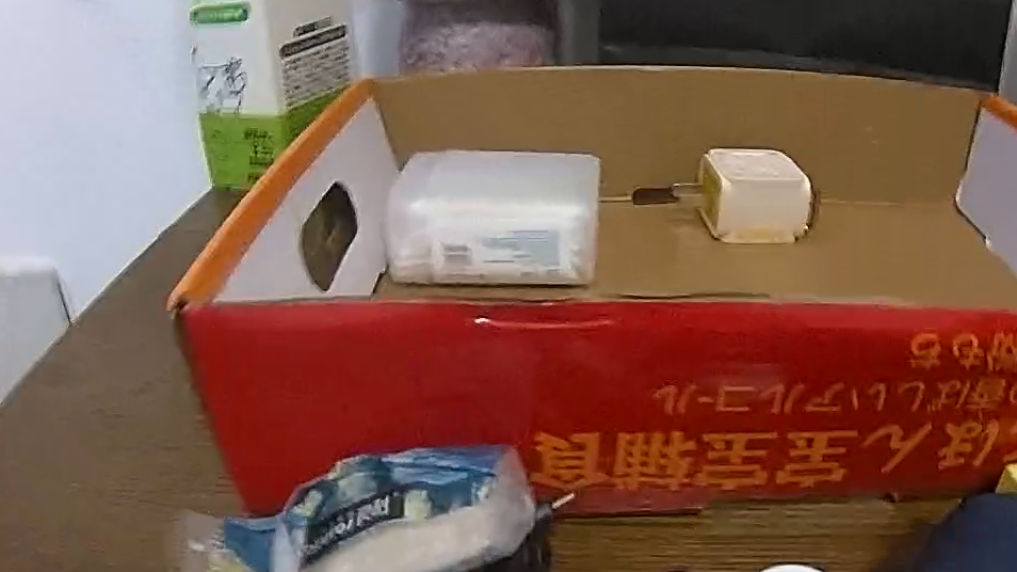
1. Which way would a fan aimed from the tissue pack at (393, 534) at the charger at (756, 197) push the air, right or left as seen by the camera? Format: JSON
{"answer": "right"}
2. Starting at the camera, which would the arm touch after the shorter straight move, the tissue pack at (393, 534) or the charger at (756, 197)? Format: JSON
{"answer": "the tissue pack"}
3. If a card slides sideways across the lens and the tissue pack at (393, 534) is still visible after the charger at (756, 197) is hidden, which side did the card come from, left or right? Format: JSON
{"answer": "right"}
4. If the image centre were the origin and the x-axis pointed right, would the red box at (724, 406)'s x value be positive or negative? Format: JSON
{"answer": "positive"}
